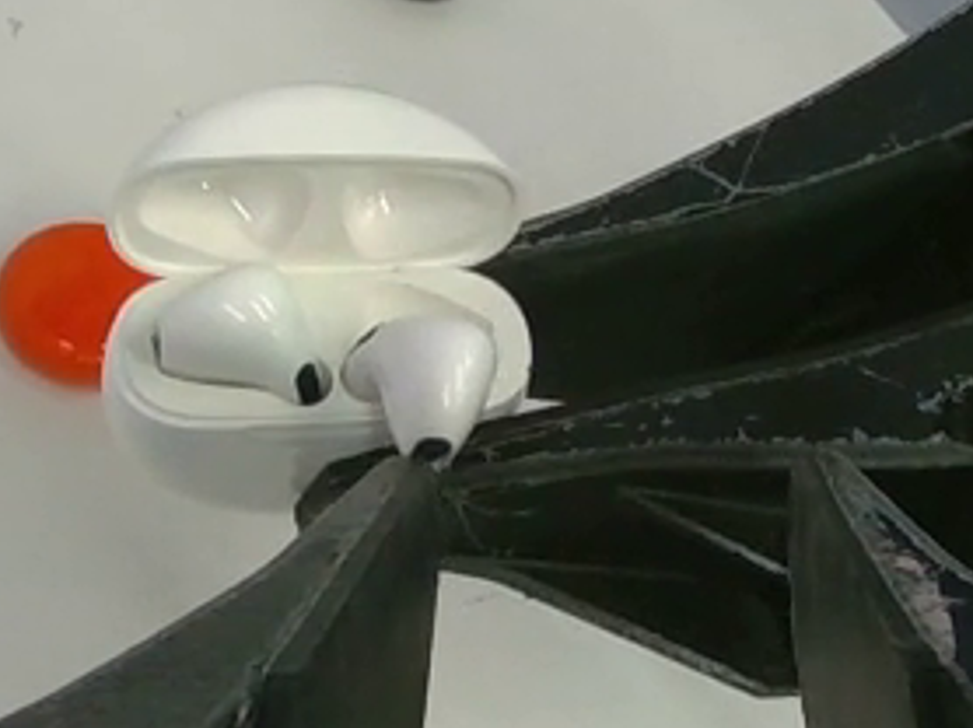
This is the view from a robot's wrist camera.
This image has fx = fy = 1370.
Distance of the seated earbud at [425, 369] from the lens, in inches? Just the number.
6.1

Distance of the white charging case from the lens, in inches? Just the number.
6.0

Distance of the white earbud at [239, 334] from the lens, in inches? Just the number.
5.7

